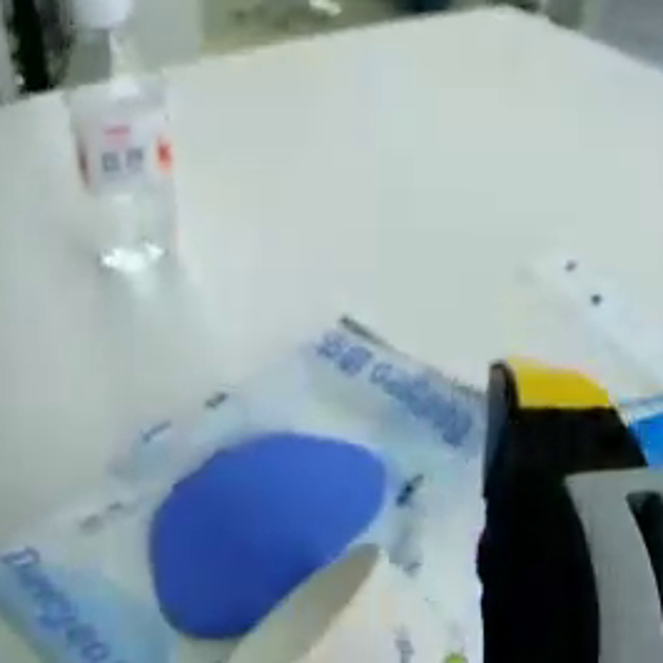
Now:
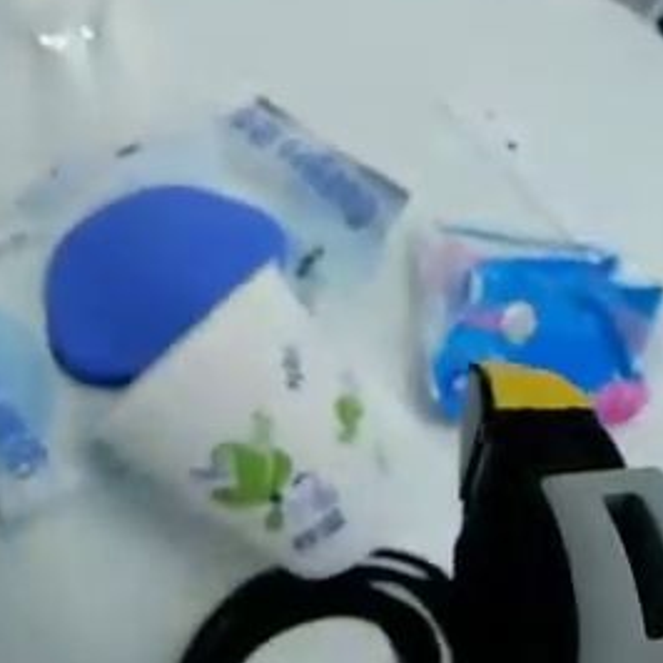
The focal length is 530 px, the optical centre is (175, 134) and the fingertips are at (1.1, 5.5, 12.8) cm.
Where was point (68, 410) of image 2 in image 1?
out of view
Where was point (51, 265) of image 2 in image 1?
[153, 533]
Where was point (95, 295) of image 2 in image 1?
[204, 562]
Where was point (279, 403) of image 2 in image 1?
out of view
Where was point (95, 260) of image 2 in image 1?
[199, 526]
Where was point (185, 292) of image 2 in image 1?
[292, 547]
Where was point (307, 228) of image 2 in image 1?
[406, 454]
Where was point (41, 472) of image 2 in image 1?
out of view
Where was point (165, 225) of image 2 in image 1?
[265, 480]
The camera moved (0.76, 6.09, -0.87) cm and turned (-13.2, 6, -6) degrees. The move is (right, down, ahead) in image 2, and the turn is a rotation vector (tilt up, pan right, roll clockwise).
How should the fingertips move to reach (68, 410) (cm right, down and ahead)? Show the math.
Match in image 1: out of view, so can't triangulate
Depth ≈ 16.4 cm
Right of the camera ≈ -3.7 cm
Down from the camera ≈ 9.6 cm
From the fingertips = (right, down, depth) - fingertips = (-3.7, 9.6, 16.4) - (1.1, 5.5, 12.8) = (-4.8, 4.1, 3.6) cm
Between the fingers? no
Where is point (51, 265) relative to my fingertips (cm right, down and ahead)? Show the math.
Match in image 1: (153, 533)
Lens distortion: too large to triangulate
Depth ≈ 20.4 cm
Right of the camera ≈ -5.0 cm
Down from the camera ≈ 5.3 cm
From the fingertips = (right, down, depth) - fingertips = (-5.0, 5.3, 20.4) - (1.1, 5.5, 12.8) = (-6.1, -0.2, 7.6) cm
Between the fingers? no
